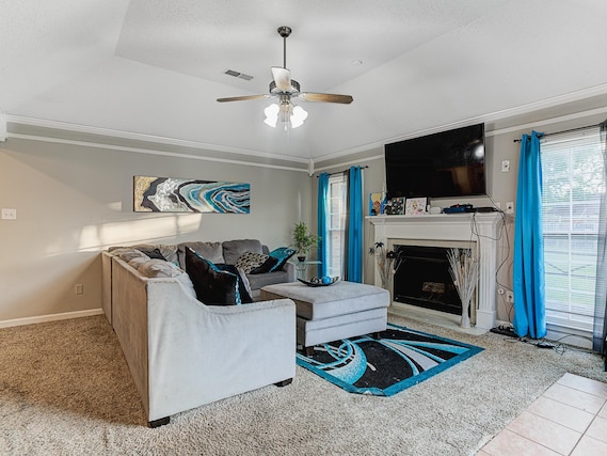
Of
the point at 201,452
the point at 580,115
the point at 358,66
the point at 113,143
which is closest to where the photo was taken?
the point at 201,452

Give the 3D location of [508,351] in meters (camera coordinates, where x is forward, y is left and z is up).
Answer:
(3.07, -1.87, -1.13)

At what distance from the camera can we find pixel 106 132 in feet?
15.1

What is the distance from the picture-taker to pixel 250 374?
226 cm

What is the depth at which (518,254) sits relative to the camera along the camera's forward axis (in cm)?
353

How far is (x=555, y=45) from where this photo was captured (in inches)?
114

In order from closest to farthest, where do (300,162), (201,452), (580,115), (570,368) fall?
(201,452)
(570,368)
(580,115)
(300,162)

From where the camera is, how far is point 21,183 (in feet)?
13.5

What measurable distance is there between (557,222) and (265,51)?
3.47 m

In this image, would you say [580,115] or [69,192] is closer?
[580,115]

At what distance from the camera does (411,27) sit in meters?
3.06

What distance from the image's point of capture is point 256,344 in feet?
7.48

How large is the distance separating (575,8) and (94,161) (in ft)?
17.3

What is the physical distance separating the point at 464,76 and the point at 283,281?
11.0 feet

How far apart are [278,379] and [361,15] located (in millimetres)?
2981

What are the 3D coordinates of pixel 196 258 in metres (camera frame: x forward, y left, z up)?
(2.34, 0.72, -0.21)

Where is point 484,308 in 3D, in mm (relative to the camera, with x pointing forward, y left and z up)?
(3823, -2061, -909)

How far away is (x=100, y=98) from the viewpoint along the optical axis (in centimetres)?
421

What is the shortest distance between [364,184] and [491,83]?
2355 millimetres

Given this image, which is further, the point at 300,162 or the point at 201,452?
the point at 300,162

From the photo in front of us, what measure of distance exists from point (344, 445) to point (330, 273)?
4.44 m

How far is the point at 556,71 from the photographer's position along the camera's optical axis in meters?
3.11

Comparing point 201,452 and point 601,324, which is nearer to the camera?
point 201,452
